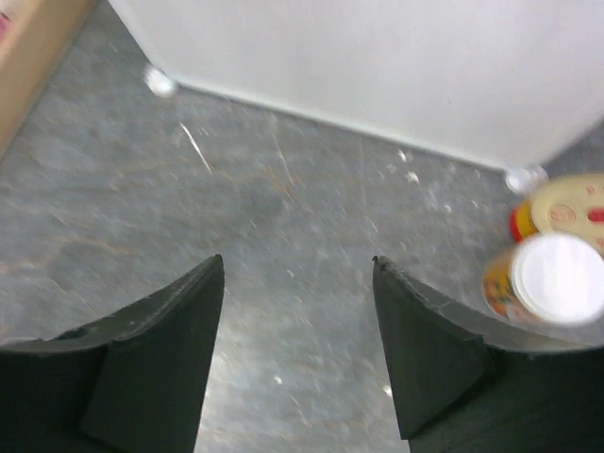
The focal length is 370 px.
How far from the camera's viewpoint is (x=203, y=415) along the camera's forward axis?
32.7 cm

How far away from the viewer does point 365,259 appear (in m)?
0.35

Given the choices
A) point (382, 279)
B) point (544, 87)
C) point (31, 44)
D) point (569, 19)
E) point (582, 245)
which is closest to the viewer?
point (382, 279)

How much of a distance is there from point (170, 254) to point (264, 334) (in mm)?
125

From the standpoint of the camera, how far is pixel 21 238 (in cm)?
39.0

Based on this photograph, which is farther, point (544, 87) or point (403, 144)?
point (403, 144)

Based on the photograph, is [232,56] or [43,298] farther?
[43,298]

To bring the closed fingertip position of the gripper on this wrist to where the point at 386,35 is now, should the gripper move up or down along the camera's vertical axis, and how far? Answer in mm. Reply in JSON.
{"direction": "up", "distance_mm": 149}

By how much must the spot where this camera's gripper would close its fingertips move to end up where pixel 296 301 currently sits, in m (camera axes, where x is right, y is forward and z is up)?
(-0.003, 0.198, -0.053)

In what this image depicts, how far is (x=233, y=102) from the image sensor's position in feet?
1.35

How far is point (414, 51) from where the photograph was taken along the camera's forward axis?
255 mm

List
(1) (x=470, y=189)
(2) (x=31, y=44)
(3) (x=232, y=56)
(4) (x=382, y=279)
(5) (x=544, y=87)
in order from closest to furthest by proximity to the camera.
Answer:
(4) (x=382, y=279), (5) (x=544, y=87), (3) (x=232, y=56), (1) (x=470, y=189), (2) (x=31, y=44)

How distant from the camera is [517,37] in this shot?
21.8 centimetres

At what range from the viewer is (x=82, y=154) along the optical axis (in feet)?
1.35

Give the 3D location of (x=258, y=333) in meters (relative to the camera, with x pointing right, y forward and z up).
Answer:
(-0.041, 0.343, -0.099)

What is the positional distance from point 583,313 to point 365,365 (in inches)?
6.69

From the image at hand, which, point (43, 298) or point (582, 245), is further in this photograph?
point (43, 298)

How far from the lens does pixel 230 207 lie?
0.38 meters

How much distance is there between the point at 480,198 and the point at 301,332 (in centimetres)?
21.7

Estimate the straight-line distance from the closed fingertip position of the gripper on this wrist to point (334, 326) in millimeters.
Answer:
205

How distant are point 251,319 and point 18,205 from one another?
0.957ft

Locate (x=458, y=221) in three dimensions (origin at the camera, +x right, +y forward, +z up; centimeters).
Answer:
(15.1, 35.5, 0.6)

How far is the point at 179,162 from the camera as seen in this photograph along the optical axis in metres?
0.40

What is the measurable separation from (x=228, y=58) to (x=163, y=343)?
12.48 inches

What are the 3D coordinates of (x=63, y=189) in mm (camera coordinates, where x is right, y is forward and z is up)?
(-262, 401, 42)

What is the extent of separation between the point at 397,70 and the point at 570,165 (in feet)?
0.71

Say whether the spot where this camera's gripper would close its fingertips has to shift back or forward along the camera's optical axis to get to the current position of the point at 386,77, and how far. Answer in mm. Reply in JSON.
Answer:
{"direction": "forward", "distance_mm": 141}
